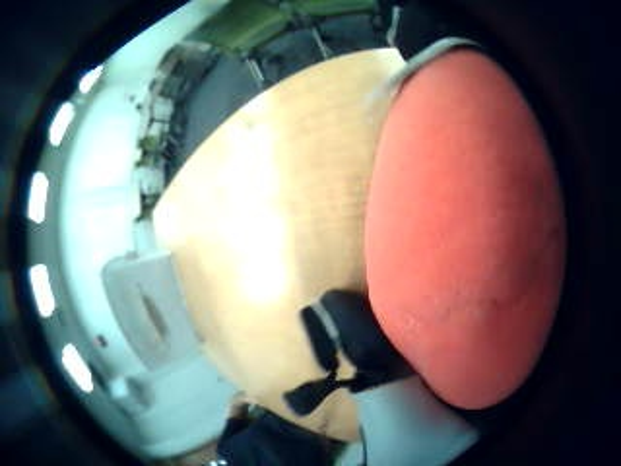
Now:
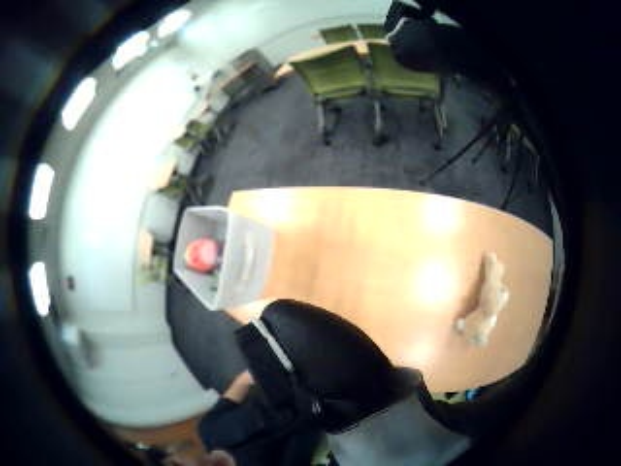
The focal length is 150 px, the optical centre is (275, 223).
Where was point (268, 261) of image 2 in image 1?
[188, 306]
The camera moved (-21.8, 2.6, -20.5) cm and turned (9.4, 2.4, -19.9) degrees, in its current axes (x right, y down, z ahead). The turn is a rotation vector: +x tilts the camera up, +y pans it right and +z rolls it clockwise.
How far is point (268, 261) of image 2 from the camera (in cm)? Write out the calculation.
In image 1: (188, 306)
Lens distortion: too large to triangulate
Estimated depth ≈ 42.1 cm
